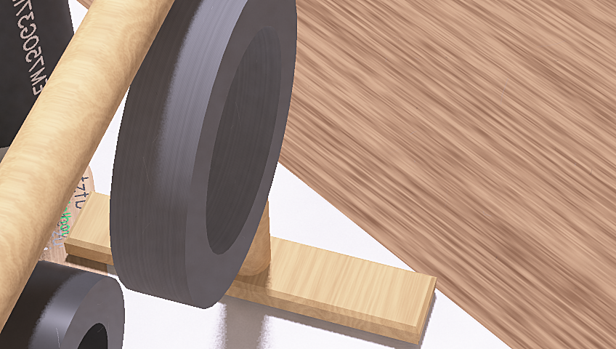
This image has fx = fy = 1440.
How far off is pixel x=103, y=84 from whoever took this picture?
37.6 cm.
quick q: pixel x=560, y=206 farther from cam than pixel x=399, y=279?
yes
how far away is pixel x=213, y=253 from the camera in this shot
That's 46.1 cm.
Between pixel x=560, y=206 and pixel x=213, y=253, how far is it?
About 107.4 cm apart.
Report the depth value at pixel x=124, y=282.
It's about 45.2 cm away.
